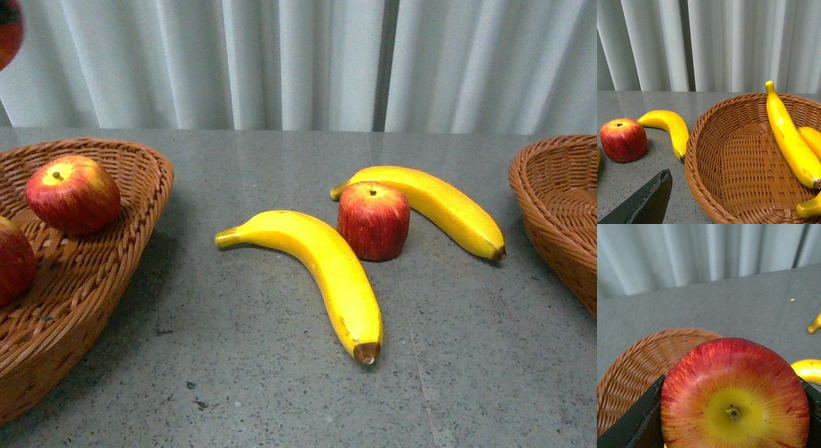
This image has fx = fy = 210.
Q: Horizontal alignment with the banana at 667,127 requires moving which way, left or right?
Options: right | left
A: left
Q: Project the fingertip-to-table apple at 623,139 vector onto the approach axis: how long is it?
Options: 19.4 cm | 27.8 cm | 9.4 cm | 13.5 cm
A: 19.4 cm
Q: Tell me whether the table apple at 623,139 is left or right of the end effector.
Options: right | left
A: left
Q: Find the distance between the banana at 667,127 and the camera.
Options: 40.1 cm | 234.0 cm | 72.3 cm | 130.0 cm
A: 40.1 cm
